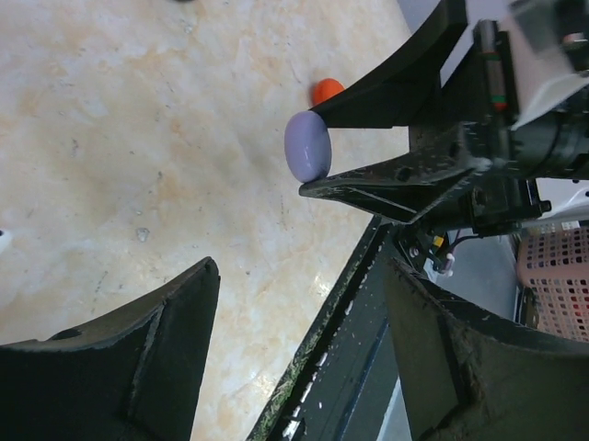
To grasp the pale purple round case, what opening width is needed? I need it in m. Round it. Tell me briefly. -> That'd be about 0.03 m.
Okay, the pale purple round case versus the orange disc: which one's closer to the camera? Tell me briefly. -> It looks like the pale purple round case is nearer.
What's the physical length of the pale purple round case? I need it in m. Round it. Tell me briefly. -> Roughly 0.04 m at its longest.
